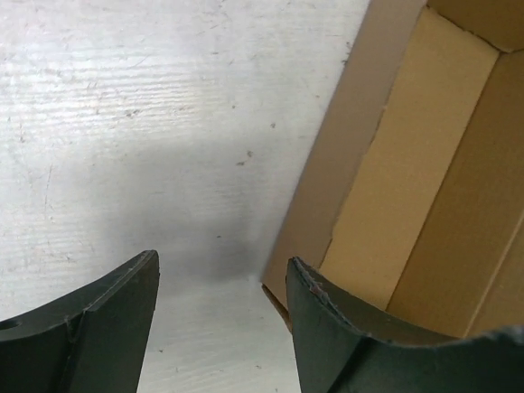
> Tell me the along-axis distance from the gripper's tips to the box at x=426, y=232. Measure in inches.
2.0 in
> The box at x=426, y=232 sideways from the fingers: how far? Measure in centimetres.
right: 12.3 cm
